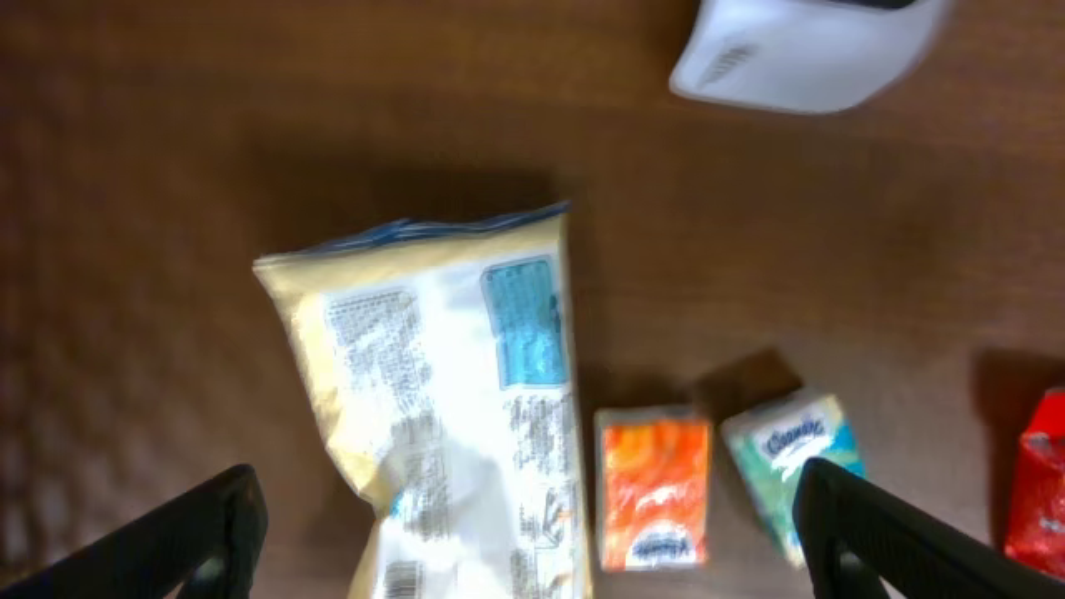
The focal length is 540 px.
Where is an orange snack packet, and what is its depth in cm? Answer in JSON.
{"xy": [653, 440], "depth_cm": 25.7}
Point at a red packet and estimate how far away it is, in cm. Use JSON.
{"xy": [1037, 506], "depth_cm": 27.4}
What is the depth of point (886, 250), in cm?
27.9
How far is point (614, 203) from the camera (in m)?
0.274
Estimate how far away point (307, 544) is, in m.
0.288
